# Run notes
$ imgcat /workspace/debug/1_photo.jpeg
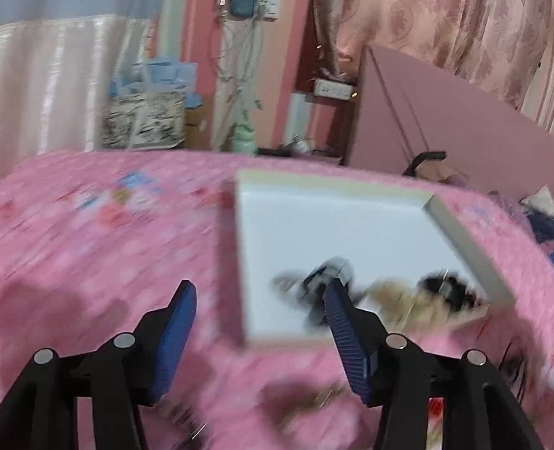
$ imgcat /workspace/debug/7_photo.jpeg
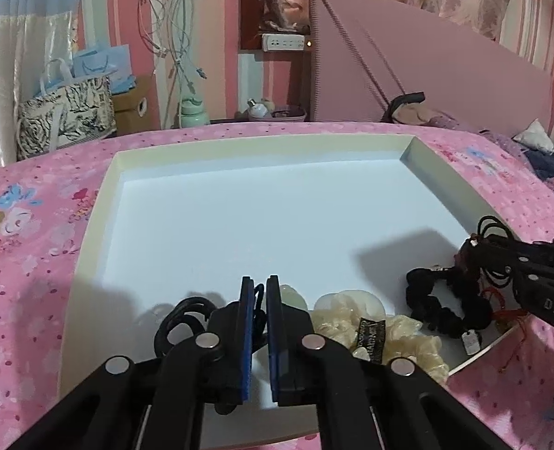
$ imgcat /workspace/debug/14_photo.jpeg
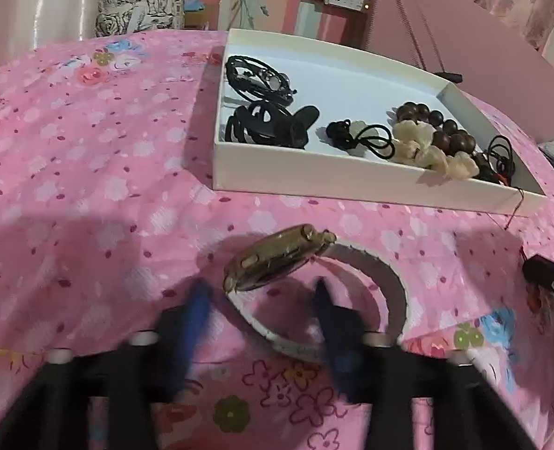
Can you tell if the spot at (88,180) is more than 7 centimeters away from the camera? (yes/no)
yes

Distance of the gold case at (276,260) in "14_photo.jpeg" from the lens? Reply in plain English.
10.5 centimeters, roughly.

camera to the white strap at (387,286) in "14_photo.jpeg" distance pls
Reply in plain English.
About 12.3 centimeters from the camera.

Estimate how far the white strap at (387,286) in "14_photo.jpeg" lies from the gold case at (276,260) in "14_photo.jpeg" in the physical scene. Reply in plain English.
About 5.6 centimeters apart.

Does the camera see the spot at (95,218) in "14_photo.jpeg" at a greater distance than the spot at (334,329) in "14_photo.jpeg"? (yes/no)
yes

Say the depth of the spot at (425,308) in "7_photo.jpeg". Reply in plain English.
Roughly 15.8 centimeters.

